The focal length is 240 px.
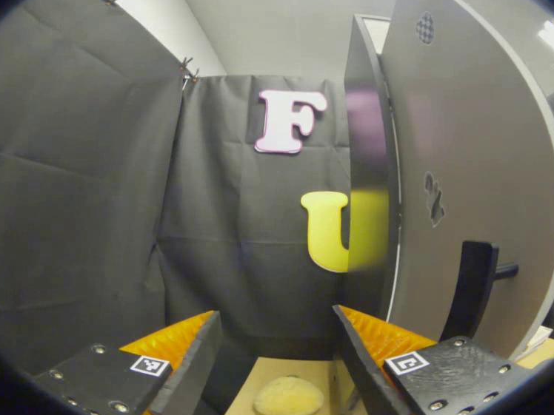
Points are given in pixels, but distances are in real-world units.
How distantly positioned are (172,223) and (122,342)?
20.48 inches

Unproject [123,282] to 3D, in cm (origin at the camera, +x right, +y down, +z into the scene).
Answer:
(-46.6, 26.9, 58.1)

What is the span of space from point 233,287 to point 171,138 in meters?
0.698

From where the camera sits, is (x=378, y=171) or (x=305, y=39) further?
(x=305, y=39)

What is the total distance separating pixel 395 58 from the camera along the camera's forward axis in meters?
0.272

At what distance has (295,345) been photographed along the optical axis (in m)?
0.771

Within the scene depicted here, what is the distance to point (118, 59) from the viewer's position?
0.505 meters

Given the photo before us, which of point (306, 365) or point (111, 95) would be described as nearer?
point (111, 95)

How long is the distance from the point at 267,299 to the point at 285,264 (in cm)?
16.1

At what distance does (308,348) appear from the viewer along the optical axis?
771 millimetres

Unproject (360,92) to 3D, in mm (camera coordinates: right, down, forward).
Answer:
(180, -277, 427)

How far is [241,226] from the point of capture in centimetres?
80.2

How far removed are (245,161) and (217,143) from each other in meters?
0.148

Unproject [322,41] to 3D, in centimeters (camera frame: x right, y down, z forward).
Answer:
(50.1, -201.9, 192.8)

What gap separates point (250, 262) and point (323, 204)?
33.3 centimetres

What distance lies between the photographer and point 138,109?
66.5cm

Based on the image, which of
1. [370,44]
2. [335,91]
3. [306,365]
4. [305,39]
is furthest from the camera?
[305,39]

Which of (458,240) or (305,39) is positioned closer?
(458,240)

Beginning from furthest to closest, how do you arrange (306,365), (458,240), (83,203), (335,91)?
(335,91)
(306,365)
(83,203)
(458,240)

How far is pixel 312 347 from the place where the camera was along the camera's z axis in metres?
0.771

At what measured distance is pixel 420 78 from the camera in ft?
0.705

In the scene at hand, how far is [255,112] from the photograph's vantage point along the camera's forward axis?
90.6 cm

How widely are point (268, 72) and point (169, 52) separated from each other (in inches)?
89.12
